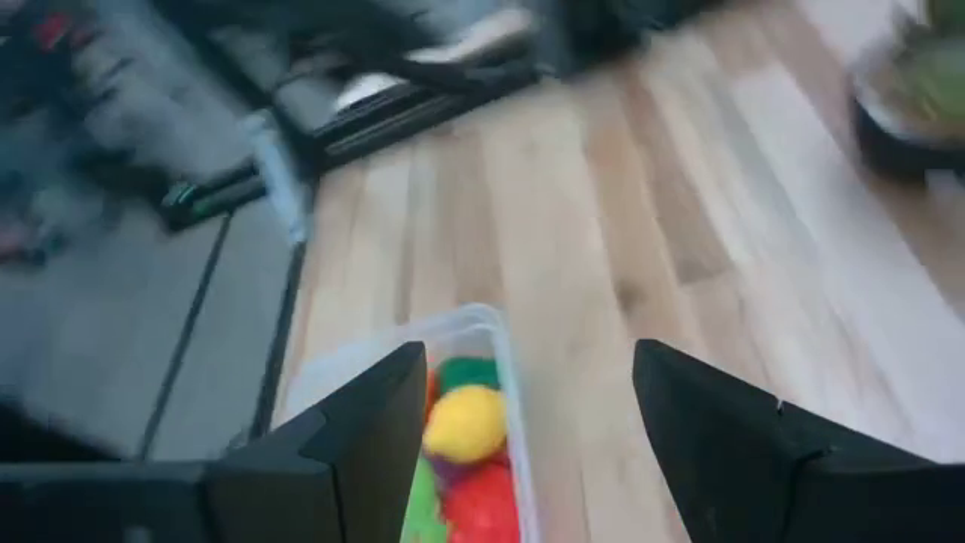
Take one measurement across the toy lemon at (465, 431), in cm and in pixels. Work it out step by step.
Physical size ≈ 4.4 cm
Edge pixels: (456, 461), (480, 387)
Size in the image = √((480 - 456)² + (461 - 387)²) = 78 px
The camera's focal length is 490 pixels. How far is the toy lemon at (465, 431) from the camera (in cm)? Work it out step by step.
Depth = focal length × physical size / size in the image = 490 × 4.4 / 78 = 27.6 cm
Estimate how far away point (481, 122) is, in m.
0.53
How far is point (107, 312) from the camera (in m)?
2.16
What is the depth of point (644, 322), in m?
0.33
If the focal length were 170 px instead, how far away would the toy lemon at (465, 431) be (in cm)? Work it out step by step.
Depth = focal length × physical size / size in the image = 170 × 4.4 / 78 = 9.6 cm
